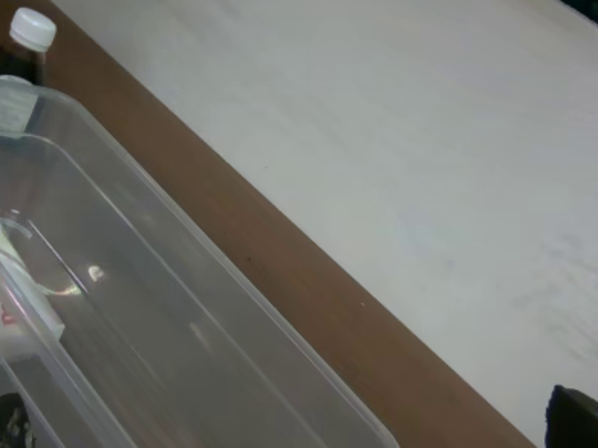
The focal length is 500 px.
gripper advance to level with the container at pixel (199, 418):
16.8cm.
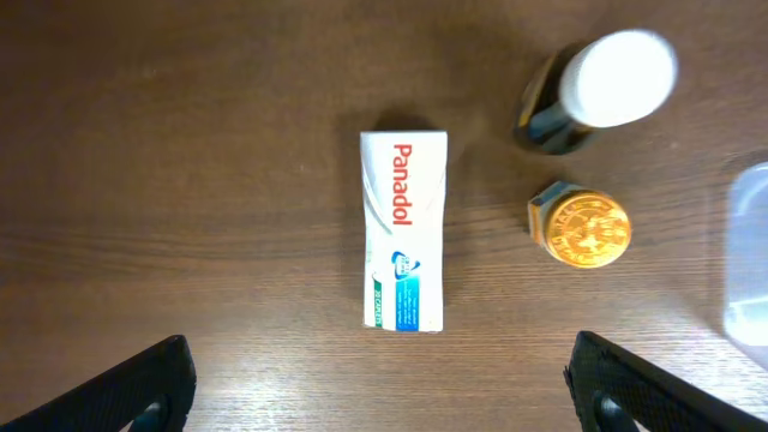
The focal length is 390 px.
gripper advance to level with the white cardboard Panadol box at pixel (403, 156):
14.9cm.
